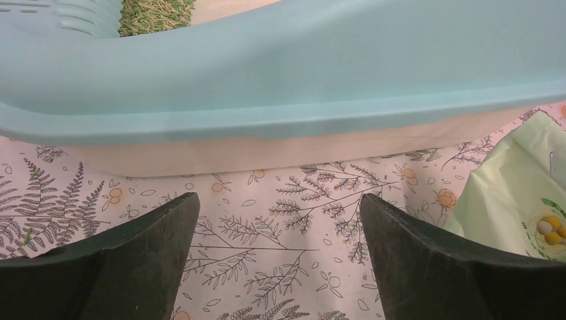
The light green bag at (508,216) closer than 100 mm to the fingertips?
No
